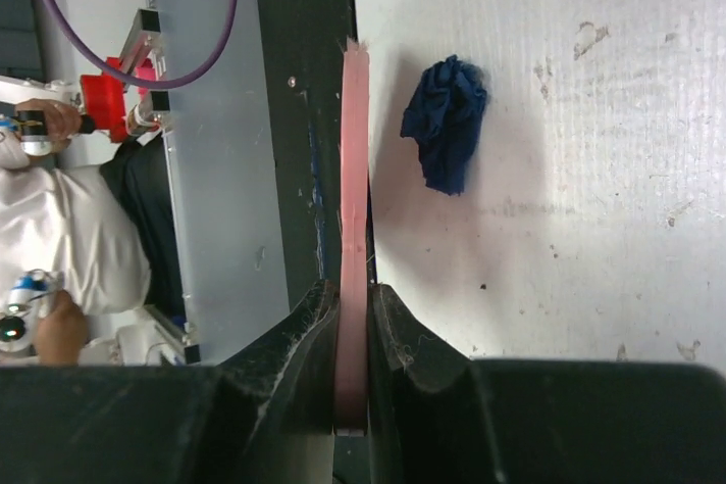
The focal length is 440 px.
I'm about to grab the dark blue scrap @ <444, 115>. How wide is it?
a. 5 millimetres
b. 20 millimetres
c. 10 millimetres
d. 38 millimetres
d. 38 millimetres
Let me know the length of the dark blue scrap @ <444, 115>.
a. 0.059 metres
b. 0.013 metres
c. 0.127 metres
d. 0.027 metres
a. 0.059 metres
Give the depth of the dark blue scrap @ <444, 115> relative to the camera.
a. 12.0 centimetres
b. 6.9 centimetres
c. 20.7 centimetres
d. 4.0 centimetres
c. 20.7 centimetres
